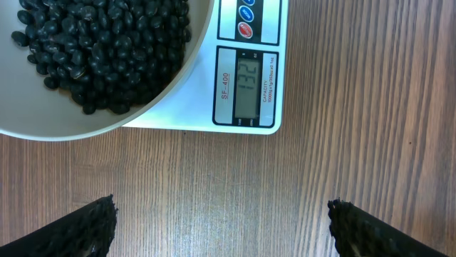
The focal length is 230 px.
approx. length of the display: 5.1 centimetres
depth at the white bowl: 14.4 centimetres
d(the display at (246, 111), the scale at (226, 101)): 1.9 centimetres
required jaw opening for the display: 2.0 centimetres
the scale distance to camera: 20.0 centimetres
